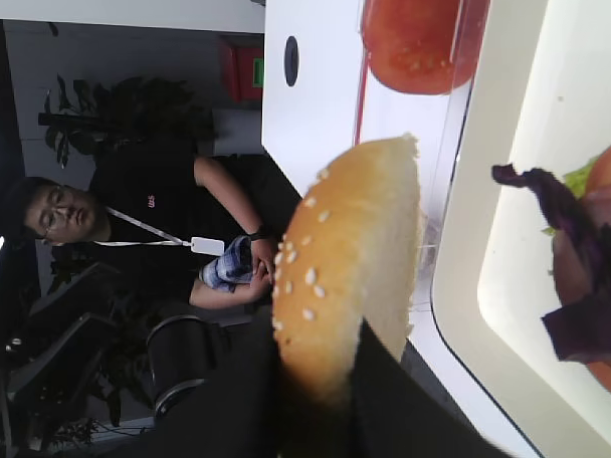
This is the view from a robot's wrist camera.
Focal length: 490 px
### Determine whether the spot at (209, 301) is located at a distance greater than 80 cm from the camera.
Yes.

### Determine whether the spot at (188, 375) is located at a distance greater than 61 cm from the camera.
No.

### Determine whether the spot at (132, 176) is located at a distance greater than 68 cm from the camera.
Yes.

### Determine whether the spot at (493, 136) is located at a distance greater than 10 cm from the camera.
Yes.

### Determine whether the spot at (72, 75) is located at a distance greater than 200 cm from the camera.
Yes.

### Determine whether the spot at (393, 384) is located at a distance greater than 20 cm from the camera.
No.

